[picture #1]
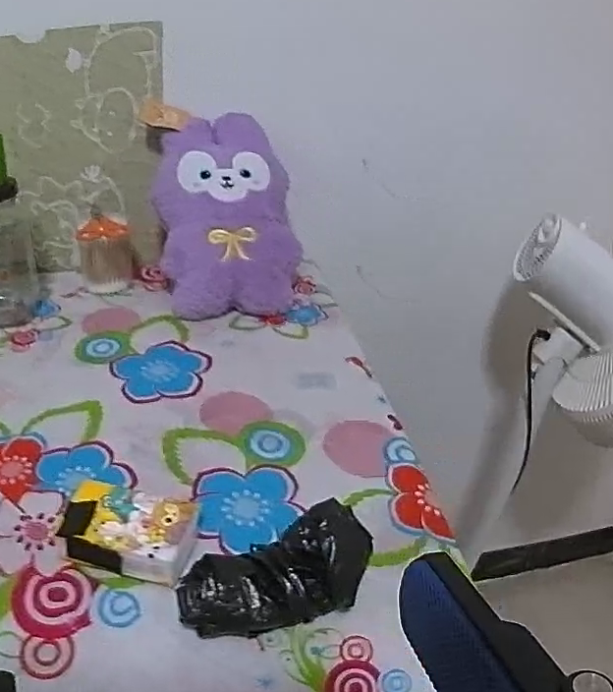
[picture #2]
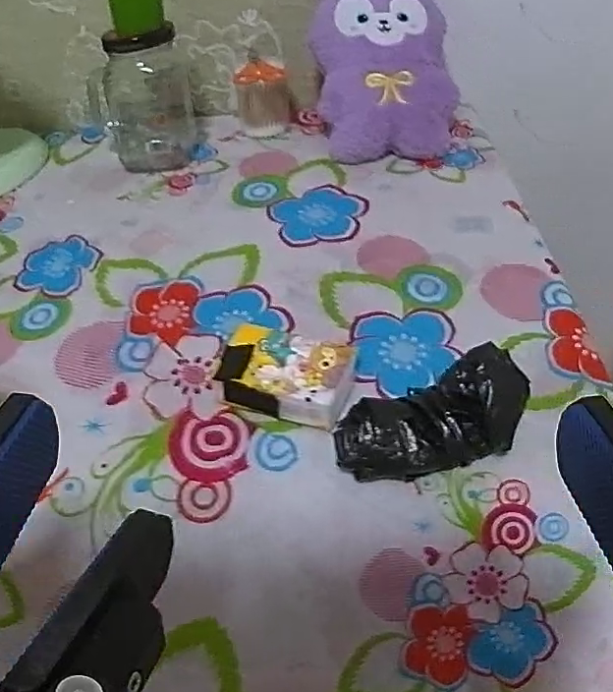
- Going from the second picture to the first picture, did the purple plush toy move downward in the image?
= yes
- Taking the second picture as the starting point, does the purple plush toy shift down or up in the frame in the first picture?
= down
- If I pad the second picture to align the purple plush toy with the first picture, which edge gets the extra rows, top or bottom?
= top
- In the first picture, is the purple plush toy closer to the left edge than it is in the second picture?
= yes
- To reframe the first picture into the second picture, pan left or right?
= left
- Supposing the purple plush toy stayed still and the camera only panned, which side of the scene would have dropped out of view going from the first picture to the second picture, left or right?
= right
